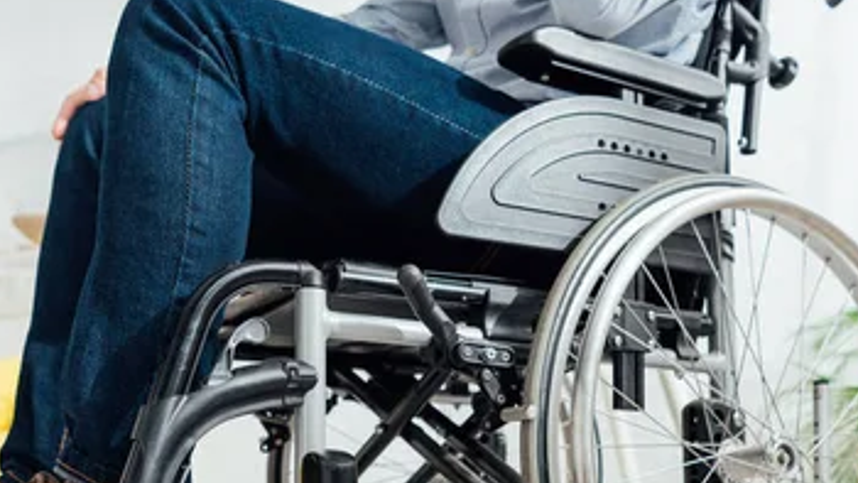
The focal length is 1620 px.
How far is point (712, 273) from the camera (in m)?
1.60
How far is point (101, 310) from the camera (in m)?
1.31
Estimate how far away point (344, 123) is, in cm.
136.4
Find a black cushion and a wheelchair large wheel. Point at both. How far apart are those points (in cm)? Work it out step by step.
Black cushion: at (604, 67), depth ≈ 144.7 cm
Wheelchair large wheel: at (734, 471), depth ≈ 160.1 cm
Gap in the image plane ≈ 39.4 cm
Depth gap = 160.1 - 144.7 = 15.4 cm
Total distance = sqrt(gap in the image plane^2 + depth gap^2) = sqrt(39.4^2 + 15.4^2) = 42.3 cm
